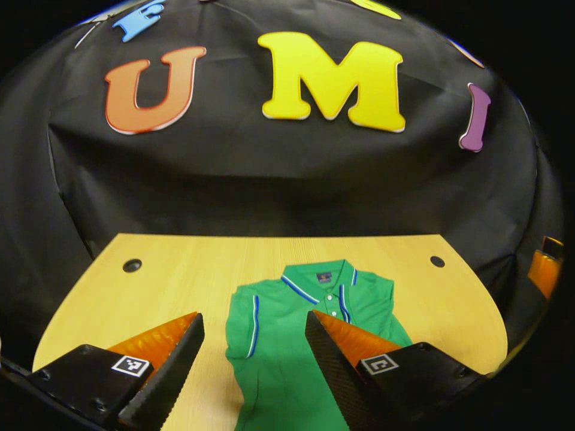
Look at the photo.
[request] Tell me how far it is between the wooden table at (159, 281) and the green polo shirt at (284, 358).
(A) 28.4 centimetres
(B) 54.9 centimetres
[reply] (A) 28.4 centimetres
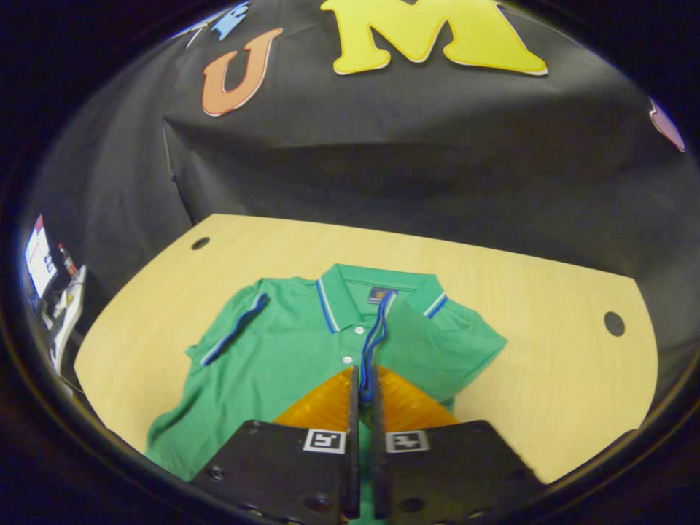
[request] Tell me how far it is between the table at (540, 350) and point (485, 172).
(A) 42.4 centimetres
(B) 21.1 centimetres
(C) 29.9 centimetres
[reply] (C) 29.9 centimetres
